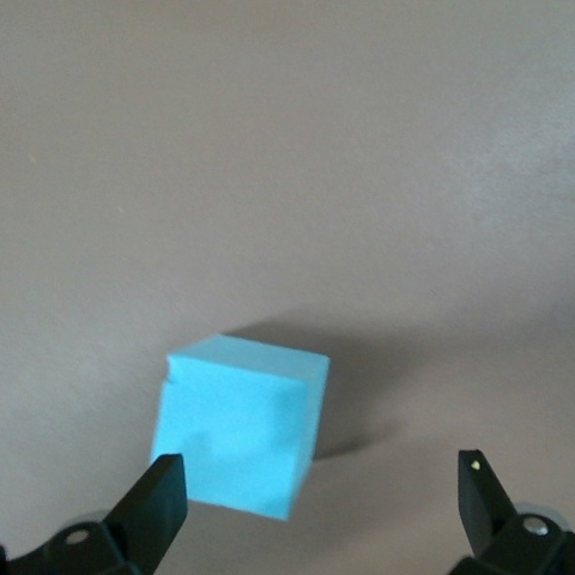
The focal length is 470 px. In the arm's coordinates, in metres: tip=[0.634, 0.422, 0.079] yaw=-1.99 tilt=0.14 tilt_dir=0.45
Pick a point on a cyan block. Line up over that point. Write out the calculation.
Cyan block: at (240, 401)
Spot straight below the gripper: (348, 399)
Gap right in the picture ≈ -0.038 m
Gap up in the picture ≈ 0.014 m
Picture right, in the arm's axes = (cos(yaw), sin(yaw)) = (cos(-1.99), sin(-1.99)) = (-0.407, -0.913)
Picture up, in the arm's axes = (-sin(yaw), cos(yaw)) = (0.913, -0.407)
Move = gap right * picture right + gap up * picture up = -0.038 * (-0.407, -0.913) + 0.014 * (0.913, -0.407) = (0.028, 0.029) m
Goal = tip + move = (0.634, 0.422) + (0.028, 0.029) = (0.662, 0.451) m
Distance to move = sqrt(0.028^2 + 0.029^2) = 0.040 m
Lined up before the move (within 0.02 m)? 0.040 >= 0.02, so no
